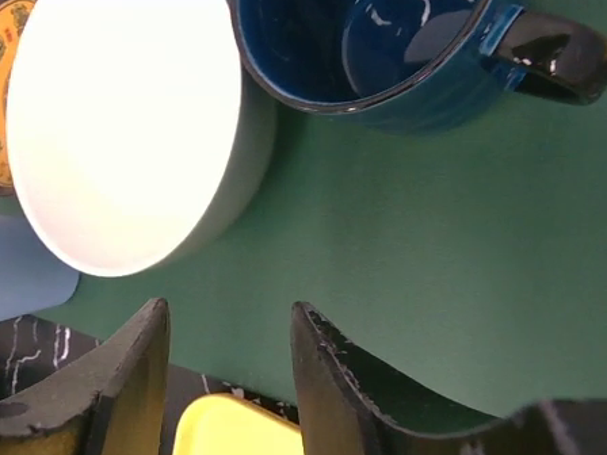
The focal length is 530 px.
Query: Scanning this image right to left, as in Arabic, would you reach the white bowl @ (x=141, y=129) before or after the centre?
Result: After.
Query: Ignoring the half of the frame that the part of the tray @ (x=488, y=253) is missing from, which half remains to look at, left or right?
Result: Right.
